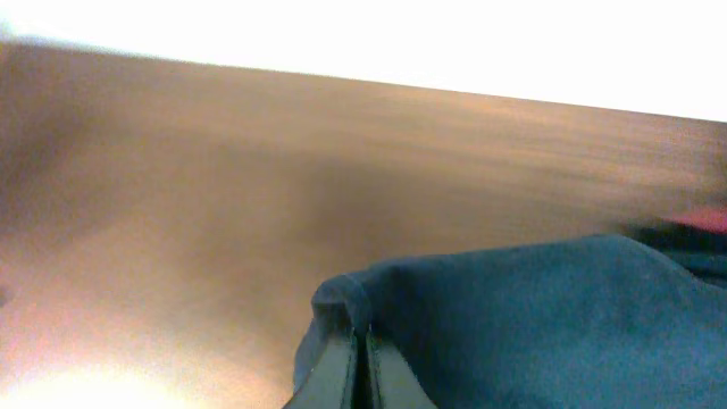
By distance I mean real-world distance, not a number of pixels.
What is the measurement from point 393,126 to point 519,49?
17.8cm

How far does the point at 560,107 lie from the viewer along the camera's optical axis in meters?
0.474

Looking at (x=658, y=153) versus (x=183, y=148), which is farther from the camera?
(x=183, y=148)

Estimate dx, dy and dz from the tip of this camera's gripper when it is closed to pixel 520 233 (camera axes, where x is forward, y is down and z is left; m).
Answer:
(0.319, -0.001, -0.181)

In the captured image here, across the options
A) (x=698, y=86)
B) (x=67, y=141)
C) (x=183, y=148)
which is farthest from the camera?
(x=67, y=141)

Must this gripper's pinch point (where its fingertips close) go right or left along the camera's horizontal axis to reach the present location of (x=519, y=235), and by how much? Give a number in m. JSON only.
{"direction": "right", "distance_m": 0.180}

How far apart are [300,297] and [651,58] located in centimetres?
46.7

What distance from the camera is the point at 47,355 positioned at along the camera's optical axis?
0.455 meters

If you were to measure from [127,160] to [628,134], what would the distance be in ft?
2.297

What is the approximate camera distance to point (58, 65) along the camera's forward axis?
28.18 inches

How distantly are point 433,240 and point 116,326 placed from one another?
1.328 ft

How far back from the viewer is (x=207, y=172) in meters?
0.533

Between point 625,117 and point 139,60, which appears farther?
point 139,60

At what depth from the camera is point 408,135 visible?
1.632ft

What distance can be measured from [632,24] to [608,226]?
0.685 ft

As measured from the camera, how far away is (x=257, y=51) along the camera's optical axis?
58.4 centimetres

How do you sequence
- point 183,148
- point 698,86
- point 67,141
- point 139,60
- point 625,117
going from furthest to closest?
1. point 139,60
2. point 67,141
3. point 183,148
4. point 625,117
5. point 698,86

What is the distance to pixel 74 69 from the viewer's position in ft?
2.299

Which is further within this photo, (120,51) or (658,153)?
(120,51)

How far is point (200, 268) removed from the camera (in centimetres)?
46.8

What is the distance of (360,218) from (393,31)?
242 mm

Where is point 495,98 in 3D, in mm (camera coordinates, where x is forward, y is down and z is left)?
(497, -142, -183)

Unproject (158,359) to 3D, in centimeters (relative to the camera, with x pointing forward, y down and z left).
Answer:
(42.8, 18.3, 23.6)

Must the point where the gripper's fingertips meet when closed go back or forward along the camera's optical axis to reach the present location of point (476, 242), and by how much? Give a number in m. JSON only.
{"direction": "forward", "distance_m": 0.325}

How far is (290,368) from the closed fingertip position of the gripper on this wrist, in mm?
343

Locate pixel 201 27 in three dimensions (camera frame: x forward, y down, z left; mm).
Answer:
(577, -276, 250)

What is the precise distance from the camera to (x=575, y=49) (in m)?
0.411
